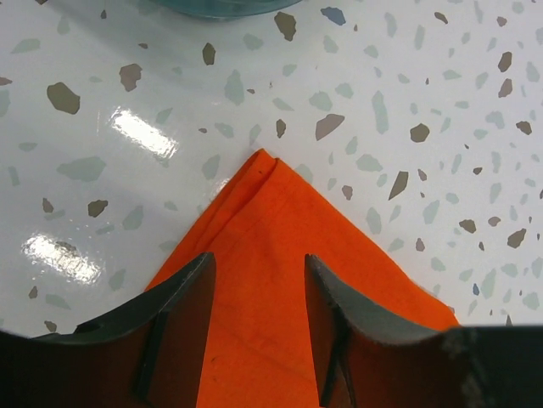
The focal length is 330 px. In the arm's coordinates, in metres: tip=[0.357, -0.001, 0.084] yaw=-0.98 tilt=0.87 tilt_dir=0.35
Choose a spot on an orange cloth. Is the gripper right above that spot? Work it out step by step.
Orange cloth: at (268, 218)
Where the gripper would land: (233, 244)
Gap right in the image ≈ 0.023 m
Gap up in the image ≈ 0.016 m
Image right, in the arm's axes = (cos(yaw), sin(yaw)) = (cos(-0.98), sin(-0.98)) = (0.557, -0.830)
Image up, in the arm's axes = (-sin(yaw), cos(yaw)) = (0.830, 0.557)
Move = gap right × image right + gap up × image up = 0.023 × (0.557, -0.830) + 0.016 × (0.830, 0.557) = (0.026, -0.010) m
Target = tip + move = (0.357, -0.001) + (0.026, -0.010) = (0.383, -0.011) m
Distance to move = √(0.026² + (-0.010)²) = 0.028 m
Lined up (within 0.02 m)? 0.028 ≥ 0.02, so no
